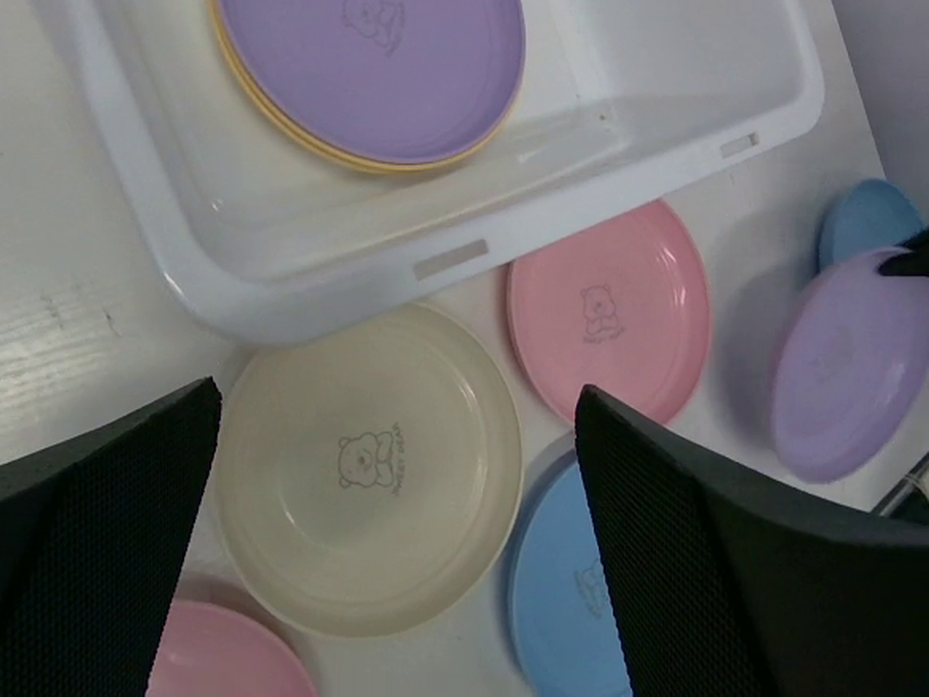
**Suppose a robot drags the pink plate at (x=609, y=304) a little to the left. Relative to the image, is that away from the centre or toward the centre?**
Toward the centre.

**The glossy white plastic bin at (x=672, y=65) would fall on which page of a book spread, left or right, if the image is printed mirrored?**
Left.

